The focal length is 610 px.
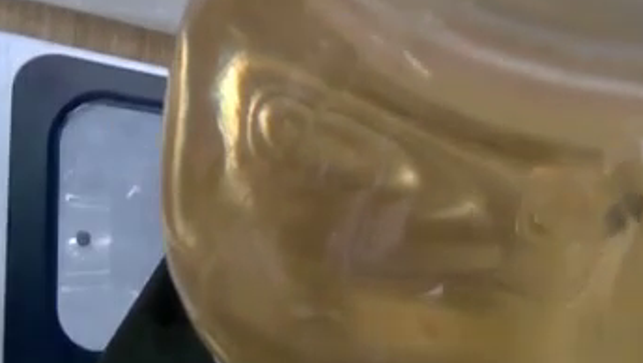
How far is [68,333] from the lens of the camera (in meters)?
0.15

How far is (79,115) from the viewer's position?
0.539ft

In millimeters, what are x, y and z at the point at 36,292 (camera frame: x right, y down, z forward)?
(-66, 26, 150)

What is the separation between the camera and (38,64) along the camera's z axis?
158 mm

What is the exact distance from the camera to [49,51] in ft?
0.53

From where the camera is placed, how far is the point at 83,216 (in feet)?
0.53

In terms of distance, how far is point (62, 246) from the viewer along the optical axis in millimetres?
156

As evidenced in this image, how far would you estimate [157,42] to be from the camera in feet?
0.82

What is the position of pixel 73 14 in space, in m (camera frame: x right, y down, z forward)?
(-0.088, -0.060, 0.227)

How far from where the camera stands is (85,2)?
20.6cm

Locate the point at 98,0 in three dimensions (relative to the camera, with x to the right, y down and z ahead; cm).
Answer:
(-7.3, -6.0, 20.7)

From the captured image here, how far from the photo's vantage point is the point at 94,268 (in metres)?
0.16
